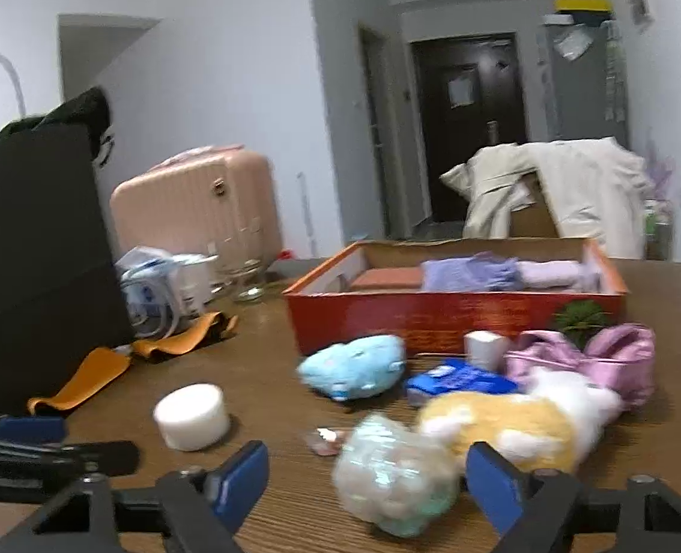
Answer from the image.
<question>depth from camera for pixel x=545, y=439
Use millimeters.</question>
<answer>201 mm</answer>
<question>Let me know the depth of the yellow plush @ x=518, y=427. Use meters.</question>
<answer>0.212 m</answer>
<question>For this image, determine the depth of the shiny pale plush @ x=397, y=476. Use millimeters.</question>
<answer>204 mm</answer>
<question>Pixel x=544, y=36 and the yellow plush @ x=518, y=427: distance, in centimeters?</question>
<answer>312.4 cm</answer>
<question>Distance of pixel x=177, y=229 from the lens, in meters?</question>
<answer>0.764 m</answer>
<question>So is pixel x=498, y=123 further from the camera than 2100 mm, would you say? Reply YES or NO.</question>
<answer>YES</answer>
